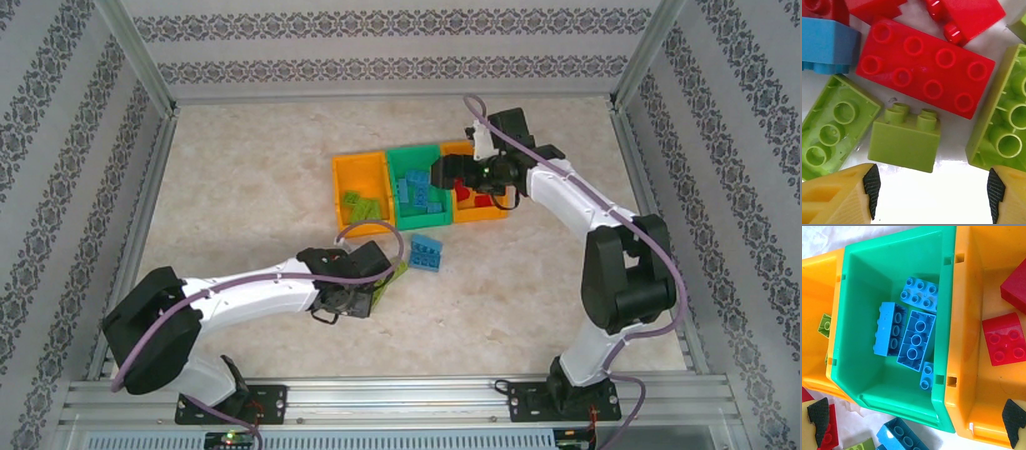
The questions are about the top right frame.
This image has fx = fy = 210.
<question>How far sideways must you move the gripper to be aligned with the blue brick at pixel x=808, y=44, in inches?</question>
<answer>Probably 2.2 in to the left.</answer>
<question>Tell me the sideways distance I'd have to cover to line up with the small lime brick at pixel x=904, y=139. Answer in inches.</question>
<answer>Estimate: 0.5 in to the left.</answer>
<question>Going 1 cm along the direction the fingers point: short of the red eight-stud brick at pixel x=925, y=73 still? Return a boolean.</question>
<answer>True</answer>
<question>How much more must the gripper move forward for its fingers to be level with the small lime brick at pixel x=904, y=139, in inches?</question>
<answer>About 0.4 in.</answer>
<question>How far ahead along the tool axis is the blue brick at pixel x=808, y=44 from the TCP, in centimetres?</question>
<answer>2.3 cm or so.</answer>
